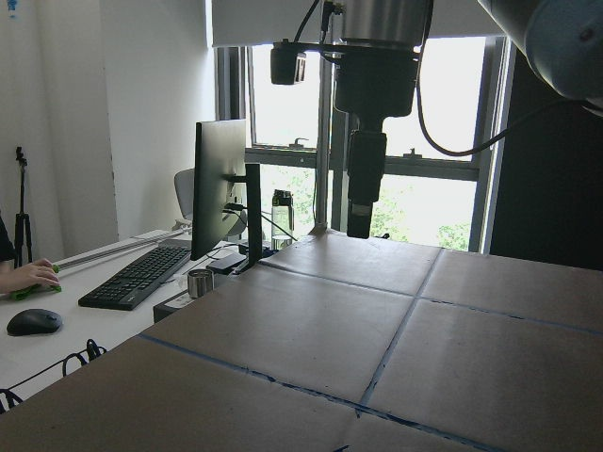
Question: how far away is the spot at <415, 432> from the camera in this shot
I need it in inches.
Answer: 21.3 in

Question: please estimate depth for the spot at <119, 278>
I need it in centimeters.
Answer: 118.9 cm

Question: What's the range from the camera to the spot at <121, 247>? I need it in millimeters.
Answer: 1474 mm

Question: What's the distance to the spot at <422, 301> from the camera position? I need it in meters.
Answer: 0.921 m

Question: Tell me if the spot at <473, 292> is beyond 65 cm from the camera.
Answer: Yep

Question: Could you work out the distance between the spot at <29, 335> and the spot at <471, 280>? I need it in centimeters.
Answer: 99.3 cm

